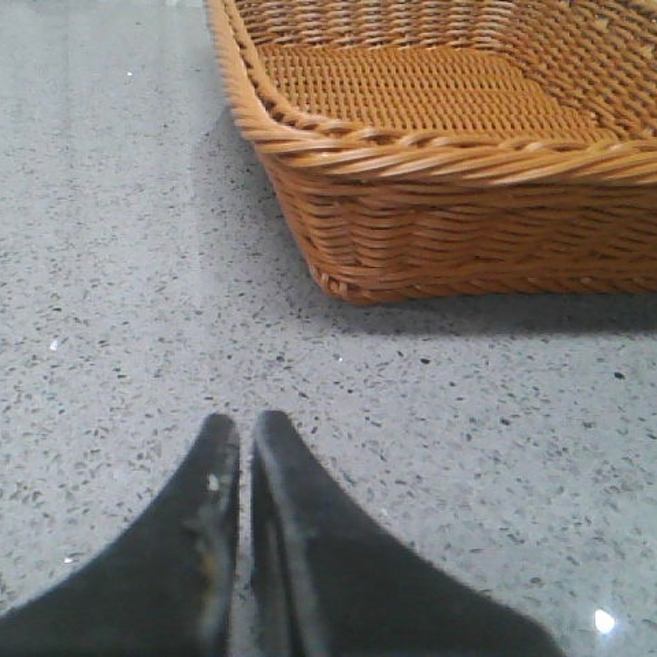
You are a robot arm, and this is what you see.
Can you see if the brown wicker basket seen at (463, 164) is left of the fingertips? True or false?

False.

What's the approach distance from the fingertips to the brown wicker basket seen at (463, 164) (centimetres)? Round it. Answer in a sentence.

Looking down the gripper's axis, the fingertips are behind the brown wicker basket seen at (463, 164) by 7 cm.

